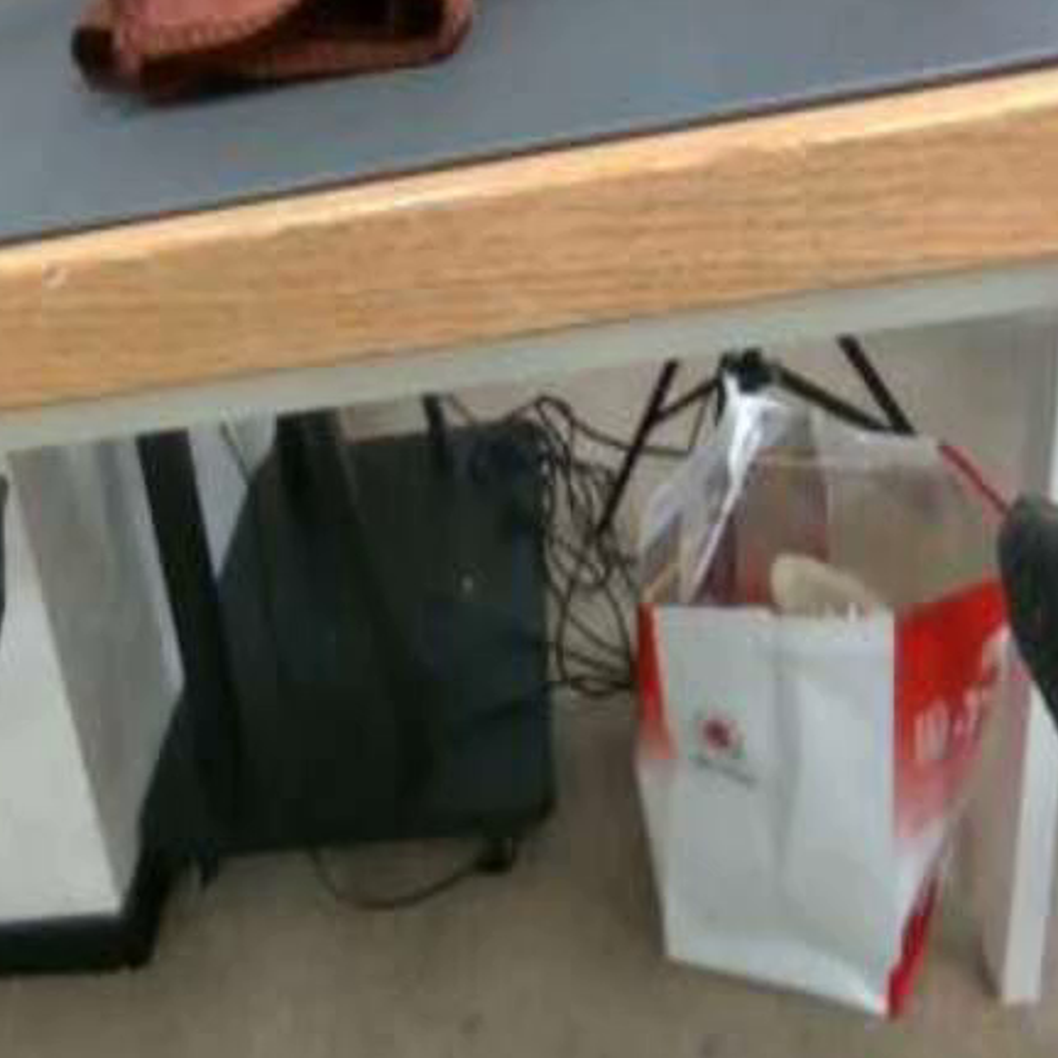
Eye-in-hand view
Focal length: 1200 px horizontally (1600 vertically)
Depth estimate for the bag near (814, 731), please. roughly 0.948 m
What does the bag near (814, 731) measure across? roughly 0.282 m
